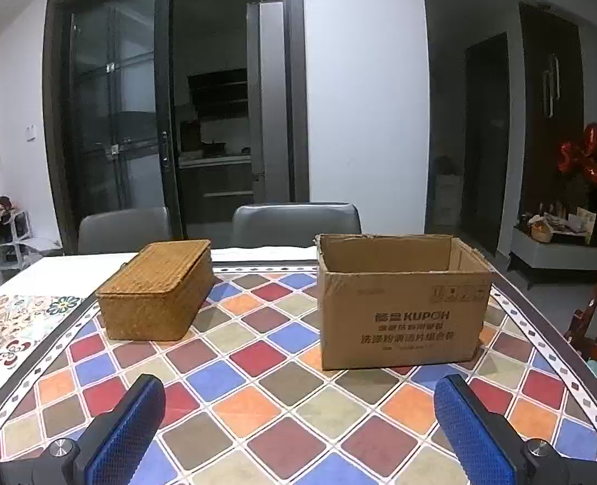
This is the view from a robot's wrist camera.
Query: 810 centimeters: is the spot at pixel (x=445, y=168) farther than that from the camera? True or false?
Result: False.
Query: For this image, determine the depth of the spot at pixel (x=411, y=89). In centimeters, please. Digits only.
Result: 143.6
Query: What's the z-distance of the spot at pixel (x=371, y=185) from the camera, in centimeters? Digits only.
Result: 160.0
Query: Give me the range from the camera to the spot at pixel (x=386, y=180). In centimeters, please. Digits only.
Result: 159.0
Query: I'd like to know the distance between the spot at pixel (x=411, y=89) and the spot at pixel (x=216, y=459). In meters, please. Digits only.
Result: 1.619
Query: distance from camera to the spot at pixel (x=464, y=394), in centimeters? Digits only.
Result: 9.0
